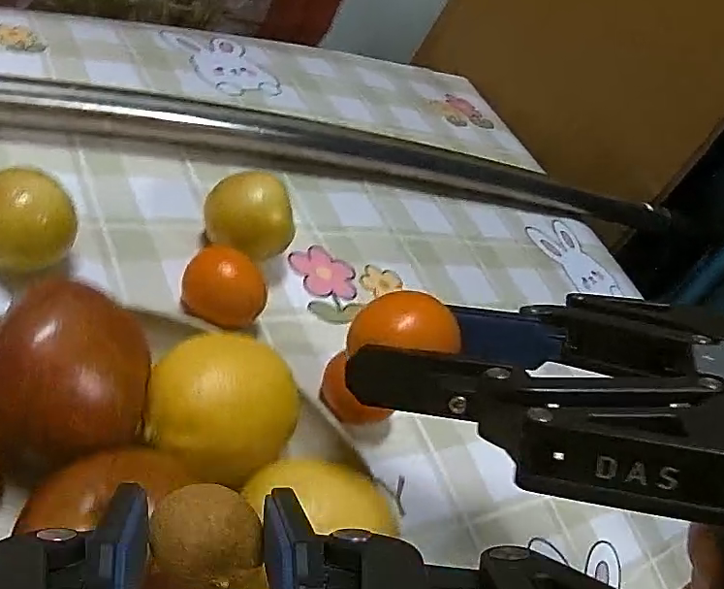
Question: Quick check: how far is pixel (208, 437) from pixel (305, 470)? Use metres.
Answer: ~0.034 metres

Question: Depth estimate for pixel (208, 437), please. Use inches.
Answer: ~8.8 inches

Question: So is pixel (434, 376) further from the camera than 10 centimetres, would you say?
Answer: yes

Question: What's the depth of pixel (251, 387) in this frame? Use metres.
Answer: ~0.238 metres

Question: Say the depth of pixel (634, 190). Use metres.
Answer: ~0.765 metres

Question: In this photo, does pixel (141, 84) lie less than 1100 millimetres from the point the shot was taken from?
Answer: yes

